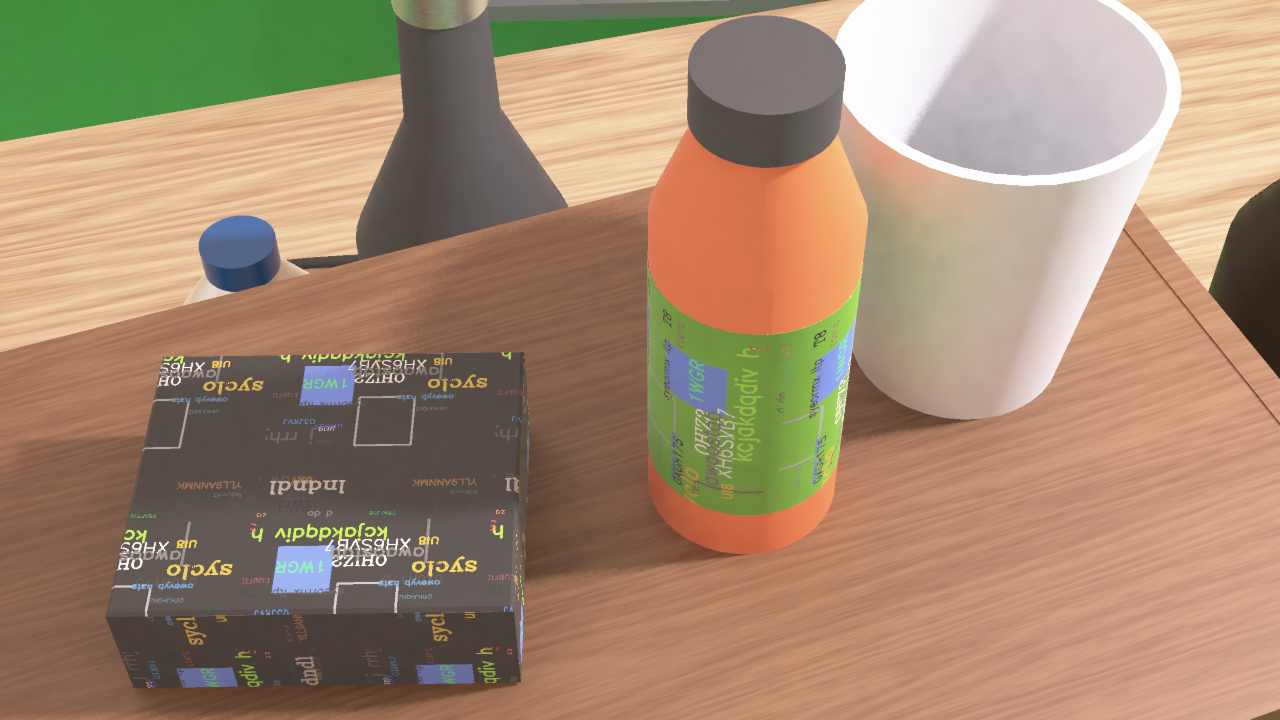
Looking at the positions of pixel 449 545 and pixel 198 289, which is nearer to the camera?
pixel 449 545

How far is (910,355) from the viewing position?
1.413 ft

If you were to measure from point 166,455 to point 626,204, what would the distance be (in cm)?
15.6

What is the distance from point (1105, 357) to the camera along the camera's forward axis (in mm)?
459

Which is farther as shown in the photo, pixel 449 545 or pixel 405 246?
pixel 405 246

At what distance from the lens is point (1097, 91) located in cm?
42.4

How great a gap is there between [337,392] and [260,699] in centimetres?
7.1

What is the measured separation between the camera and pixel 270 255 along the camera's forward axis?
696mm

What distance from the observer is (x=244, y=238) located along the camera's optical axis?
2.296 ft

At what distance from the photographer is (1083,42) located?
422mm

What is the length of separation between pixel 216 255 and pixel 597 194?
0.265m

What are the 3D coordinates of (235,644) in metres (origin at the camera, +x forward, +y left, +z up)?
(0.381, 0.086, -0.061)

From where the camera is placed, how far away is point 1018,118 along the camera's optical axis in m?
0.443

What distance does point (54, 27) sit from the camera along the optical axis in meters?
2.468

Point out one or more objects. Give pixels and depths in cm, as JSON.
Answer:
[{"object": "bottle", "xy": [753, 290], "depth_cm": 35.3}]

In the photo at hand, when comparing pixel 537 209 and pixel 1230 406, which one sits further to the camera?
pixel 537 209

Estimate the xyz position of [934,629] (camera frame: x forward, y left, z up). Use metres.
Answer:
(0.404, -0.067, -0.061)

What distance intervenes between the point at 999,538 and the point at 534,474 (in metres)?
0.112
